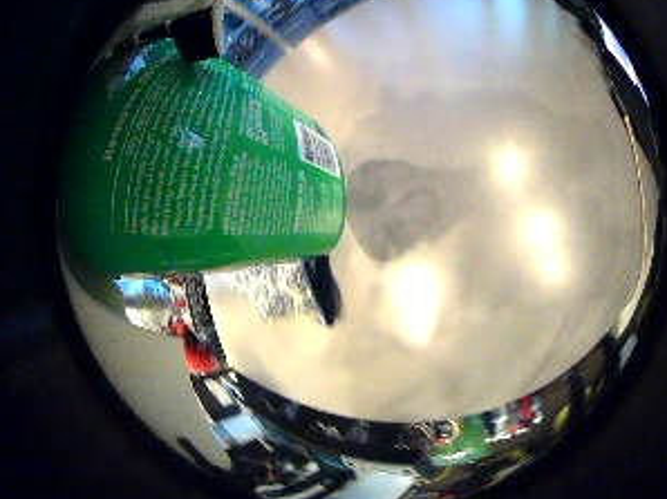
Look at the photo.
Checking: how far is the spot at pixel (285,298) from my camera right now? 0.207 metres
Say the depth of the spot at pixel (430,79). 0.120 metres
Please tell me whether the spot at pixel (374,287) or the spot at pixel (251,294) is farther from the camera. The spot at pixel (251,294)
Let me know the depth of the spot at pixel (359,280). 0.202 metres
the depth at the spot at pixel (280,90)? 0.324 metres
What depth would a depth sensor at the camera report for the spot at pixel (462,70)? 0.091 metres
